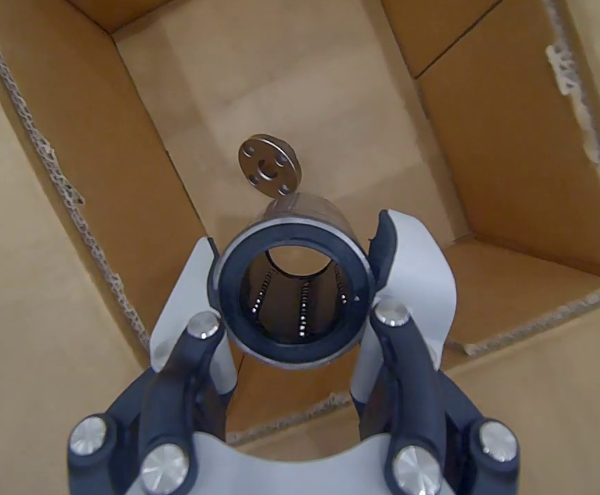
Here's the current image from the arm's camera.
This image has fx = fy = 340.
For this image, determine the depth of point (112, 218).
Around 0.173 meters
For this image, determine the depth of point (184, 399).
Around 0.072 meters
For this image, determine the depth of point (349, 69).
Around 0.276 meters
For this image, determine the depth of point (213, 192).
Around 0.296 meters
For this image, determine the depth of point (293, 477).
Around 0.057 meters
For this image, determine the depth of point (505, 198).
Around 0.222 meters
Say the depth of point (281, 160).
Around 0.256 meters
